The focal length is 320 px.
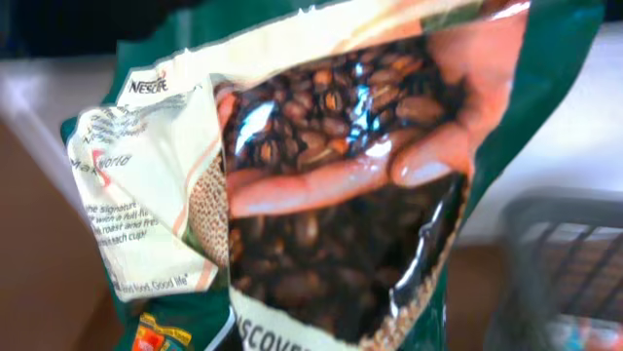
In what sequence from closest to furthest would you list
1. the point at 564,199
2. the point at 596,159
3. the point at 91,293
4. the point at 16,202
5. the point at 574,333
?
1. the point at 564,199
2. the point at 574,333
3. the point at 16,202
4. the point at 596,159
5. the point at 91,293

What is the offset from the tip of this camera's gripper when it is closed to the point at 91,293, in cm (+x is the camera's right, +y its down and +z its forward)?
(-41.7, 18.8, 49.4)

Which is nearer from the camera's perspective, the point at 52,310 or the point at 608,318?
the point at 608,318

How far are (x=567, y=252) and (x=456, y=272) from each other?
22.1cm

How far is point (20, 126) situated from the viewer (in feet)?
1.579

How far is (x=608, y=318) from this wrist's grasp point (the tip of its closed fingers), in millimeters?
545

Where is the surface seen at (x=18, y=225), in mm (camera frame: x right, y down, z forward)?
(-436, 74, 465)

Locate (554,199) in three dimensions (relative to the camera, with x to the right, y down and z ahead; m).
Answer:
(0.275, 0.026, 0.355)

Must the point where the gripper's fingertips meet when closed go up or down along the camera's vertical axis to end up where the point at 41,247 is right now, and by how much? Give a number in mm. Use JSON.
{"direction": "down", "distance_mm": 79}

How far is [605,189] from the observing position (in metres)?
0.556

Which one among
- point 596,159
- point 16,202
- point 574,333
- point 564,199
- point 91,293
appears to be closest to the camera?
point 564,199

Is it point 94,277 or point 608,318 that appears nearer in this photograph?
point 608,318

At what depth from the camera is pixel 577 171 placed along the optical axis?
53.0 centimetres

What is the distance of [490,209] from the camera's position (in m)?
0.580

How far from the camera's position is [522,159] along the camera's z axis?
1.690 ft

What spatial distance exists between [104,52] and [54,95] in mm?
108

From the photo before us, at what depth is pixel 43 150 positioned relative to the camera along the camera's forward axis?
20.07 inches

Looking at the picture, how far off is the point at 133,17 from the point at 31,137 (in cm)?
27.1

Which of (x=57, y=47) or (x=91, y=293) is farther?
(x=91, y=293)

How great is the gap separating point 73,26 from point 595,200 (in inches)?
26.51

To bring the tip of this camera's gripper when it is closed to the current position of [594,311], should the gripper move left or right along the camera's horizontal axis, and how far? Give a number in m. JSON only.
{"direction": "right", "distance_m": 0.386}

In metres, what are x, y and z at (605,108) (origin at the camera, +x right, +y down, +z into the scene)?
(0.429, -0.098, 0.457)

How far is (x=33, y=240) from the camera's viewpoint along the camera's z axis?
485 mm

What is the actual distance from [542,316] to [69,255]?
0.714m

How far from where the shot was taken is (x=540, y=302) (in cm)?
36.2

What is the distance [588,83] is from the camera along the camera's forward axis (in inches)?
17.09

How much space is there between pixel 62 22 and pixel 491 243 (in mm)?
766
